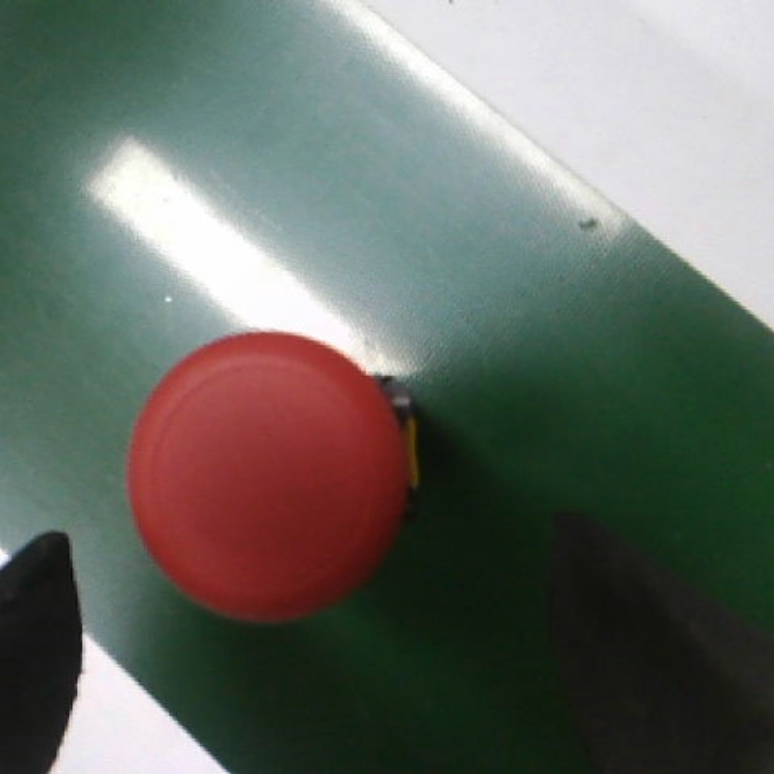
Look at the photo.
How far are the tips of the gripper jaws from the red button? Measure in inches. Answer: About 1.2 in.
